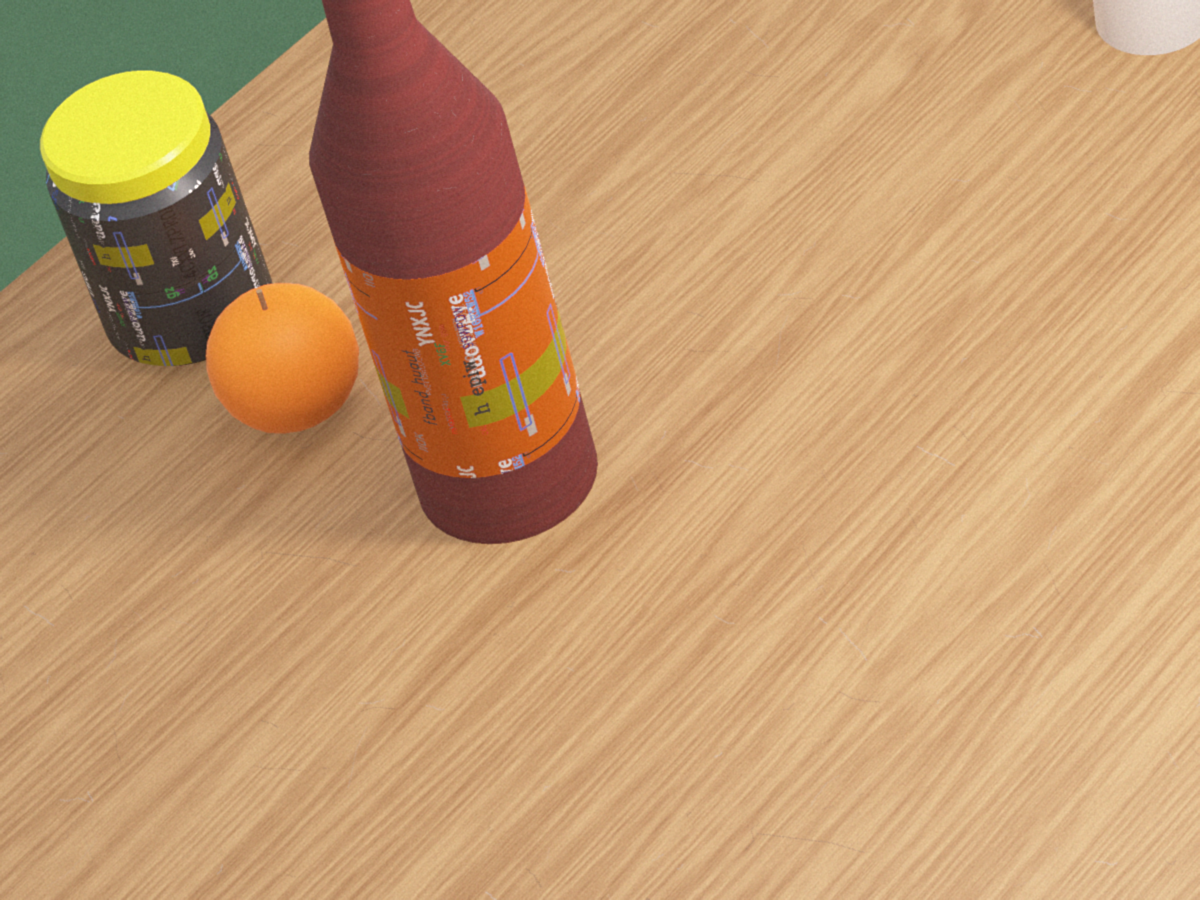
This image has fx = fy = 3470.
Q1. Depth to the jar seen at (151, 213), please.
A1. 1.45 m

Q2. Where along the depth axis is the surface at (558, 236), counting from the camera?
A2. 1.53 m

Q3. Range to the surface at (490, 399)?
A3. 1.35 m

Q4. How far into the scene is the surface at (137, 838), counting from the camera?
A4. 1.34 m

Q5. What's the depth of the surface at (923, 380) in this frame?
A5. 1.43 m

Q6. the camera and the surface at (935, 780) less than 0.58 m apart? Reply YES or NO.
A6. NO

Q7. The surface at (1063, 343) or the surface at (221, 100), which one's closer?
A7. the surface at (1063, 343)

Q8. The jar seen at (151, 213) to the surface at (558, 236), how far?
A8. 0.19 m

